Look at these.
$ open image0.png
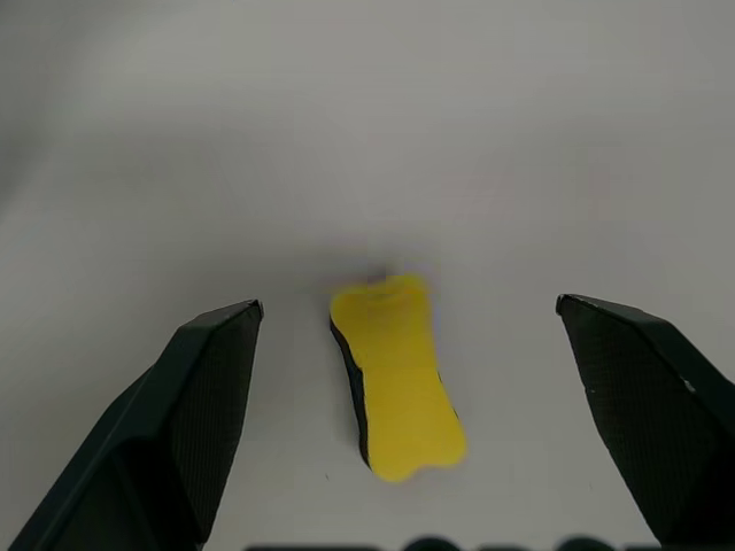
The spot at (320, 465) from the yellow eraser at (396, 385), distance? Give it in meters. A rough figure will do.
0.04 m.
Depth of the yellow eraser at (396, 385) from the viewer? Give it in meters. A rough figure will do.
0.16 m.
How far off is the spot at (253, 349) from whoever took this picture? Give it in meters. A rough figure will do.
0.10 m.
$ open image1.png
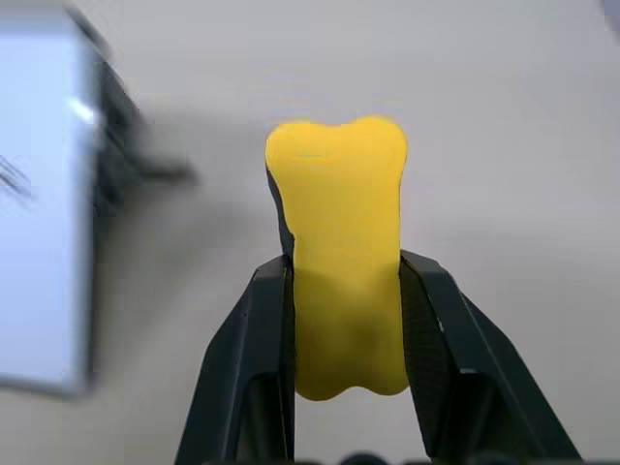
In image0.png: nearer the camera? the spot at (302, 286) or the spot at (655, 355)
The spot at (655, 355).
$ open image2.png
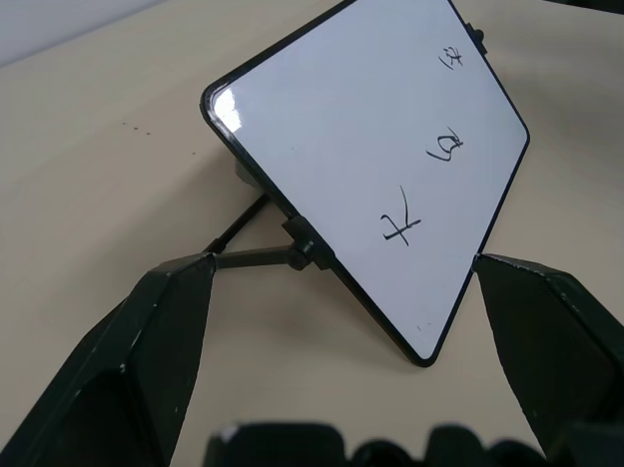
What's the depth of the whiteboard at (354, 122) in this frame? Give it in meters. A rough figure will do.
0.22 m.
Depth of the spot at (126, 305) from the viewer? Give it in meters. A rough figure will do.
0.07 m.
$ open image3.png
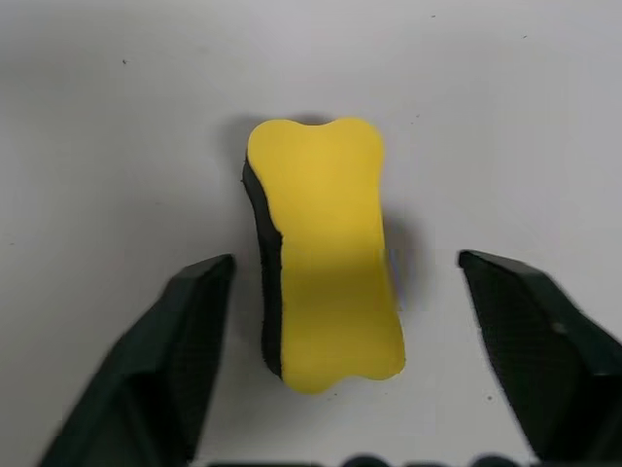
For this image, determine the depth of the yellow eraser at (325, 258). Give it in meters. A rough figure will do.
0.10 m.
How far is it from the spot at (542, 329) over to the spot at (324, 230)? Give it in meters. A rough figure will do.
0.05 m.
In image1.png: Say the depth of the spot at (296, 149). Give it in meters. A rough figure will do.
0.09 m.
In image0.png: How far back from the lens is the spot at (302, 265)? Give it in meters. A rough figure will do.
0.18 m.
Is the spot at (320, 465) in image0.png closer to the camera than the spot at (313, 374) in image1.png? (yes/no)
No.
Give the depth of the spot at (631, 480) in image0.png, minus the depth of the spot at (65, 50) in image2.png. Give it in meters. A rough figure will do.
-0.40 m.
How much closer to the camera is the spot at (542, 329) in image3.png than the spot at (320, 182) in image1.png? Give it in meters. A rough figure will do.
0.02 m.
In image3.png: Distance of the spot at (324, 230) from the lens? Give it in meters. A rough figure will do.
0.10 m.
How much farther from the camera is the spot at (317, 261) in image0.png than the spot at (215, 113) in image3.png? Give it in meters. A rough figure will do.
0.07 m.
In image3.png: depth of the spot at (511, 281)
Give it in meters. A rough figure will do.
0.08 m.
